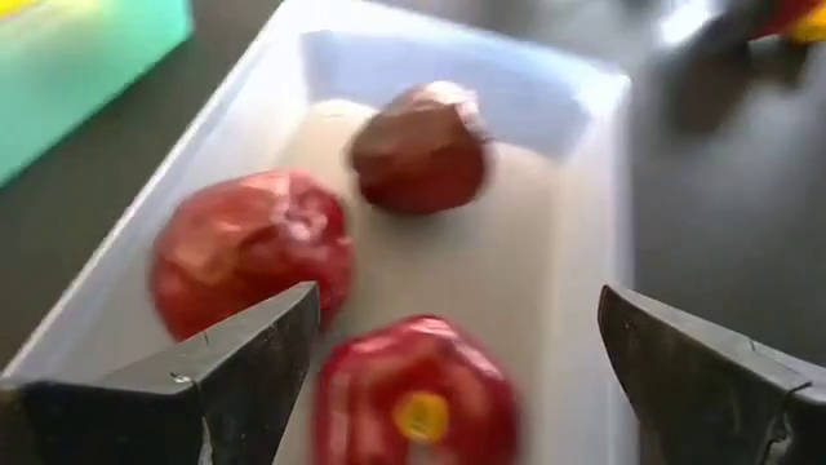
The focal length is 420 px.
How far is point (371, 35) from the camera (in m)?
0.234
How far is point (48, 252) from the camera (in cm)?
20.2
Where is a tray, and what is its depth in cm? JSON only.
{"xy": [503, 265], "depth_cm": 21.8}
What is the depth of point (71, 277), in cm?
19.7
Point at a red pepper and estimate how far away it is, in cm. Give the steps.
Pixel: (251, 239)
Opposite edges: (153, 260), (350, 246)
Apparent span = sqrt((350 - 153)^2 + (260 - 246)^2) = 197 px
Physical span: about 6.3 cm
Depth = focal length * physical span / apparent span = 420 * 6.3 / 197 = 13.4 cm
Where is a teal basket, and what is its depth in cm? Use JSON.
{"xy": [81, 45], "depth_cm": 22.3}
